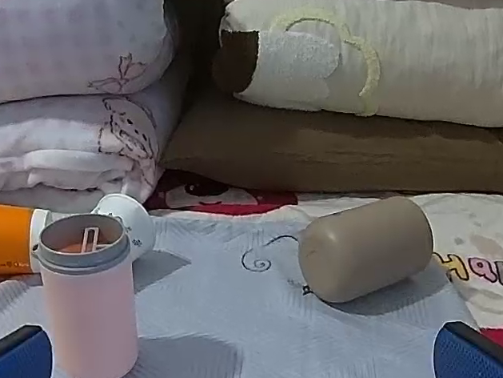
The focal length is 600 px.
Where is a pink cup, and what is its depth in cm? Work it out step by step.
Position in the image: (85, 251)
Edge pixels: (46, 303), (135, 294)
Span in the image = √((135 - 46)² + (303 - 294)²) = 89 px
True span ≈ 6.1 cm
Depth = focal length · true span / span in the image = 600 · 6.1 / 89 = 41.1 cm
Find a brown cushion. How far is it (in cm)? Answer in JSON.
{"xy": [227, 139], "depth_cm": 74.2}
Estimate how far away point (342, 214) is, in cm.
52.2
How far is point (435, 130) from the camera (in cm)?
74.5
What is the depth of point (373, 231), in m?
0.506
